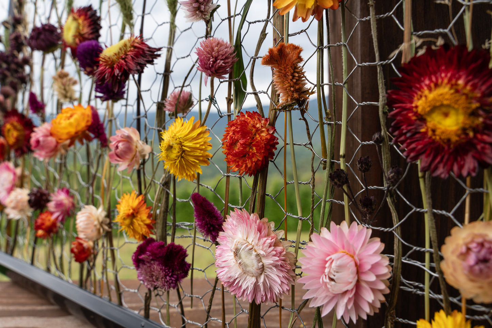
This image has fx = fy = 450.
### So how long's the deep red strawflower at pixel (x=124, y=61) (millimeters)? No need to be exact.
54

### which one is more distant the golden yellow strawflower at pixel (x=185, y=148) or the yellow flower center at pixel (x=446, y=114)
golden yellow strawflower

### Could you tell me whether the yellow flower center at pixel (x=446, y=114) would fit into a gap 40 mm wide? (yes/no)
Yes

